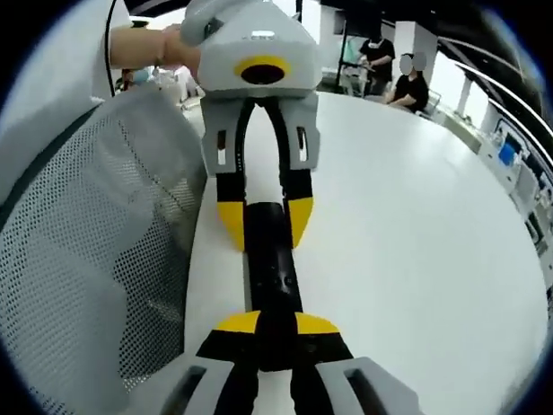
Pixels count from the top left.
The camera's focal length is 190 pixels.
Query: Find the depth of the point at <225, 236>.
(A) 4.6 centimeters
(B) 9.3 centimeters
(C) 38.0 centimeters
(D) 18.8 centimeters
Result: D
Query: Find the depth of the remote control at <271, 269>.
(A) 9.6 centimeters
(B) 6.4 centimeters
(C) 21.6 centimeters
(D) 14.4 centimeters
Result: D
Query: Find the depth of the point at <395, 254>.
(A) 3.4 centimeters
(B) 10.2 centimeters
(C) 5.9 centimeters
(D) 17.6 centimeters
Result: D
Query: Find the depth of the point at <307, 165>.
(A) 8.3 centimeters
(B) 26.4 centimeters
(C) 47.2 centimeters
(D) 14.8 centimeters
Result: D
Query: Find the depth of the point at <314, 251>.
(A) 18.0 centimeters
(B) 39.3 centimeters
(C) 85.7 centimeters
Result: A
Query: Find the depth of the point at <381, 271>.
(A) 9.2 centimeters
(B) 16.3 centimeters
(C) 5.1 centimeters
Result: B
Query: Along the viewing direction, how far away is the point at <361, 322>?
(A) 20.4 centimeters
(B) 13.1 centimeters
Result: B
